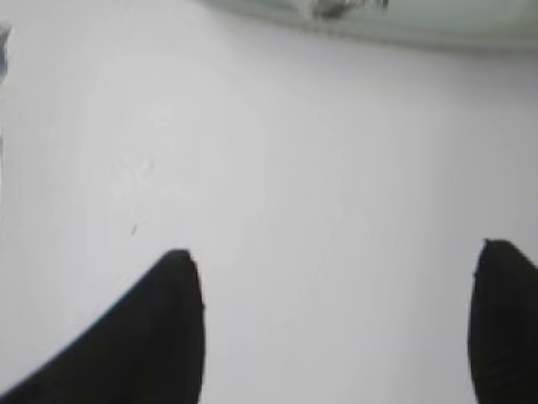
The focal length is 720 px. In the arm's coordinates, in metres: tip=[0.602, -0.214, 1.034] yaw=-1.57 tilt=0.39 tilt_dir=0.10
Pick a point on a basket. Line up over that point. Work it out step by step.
Basket: at (389, 25)
Where the gripper would land: (351, 185)
Gap right in the picture ≈ 0.018 m
Gap up in the picture ≈ 0.077 m
Picture right, in the arm's axes = (cos(yaw), sin(yaw)) = (cos(-1.57), sin(-1.57)) = (0.001, -1.000)
Picture up, in the arm's axes = (-sin(yaw), cos(yaw)) = (1.000, 0.001)
Move = gap right * picture right + gap up * picture up = 0.018 * (0.001, -1.000) + 0.077 * (1.000, 0.001) = (0.077, -0.018) m
New position = tip + move = (0.602, -0.214) + (0.077, -0.018) = (0.679, -0.232) m
Distance to move = sqrt(0.077^2 + (-0.018)^2) = 0.079 m
Lined up already (within 0.02 m)? 0.079 >= 0.02, so no
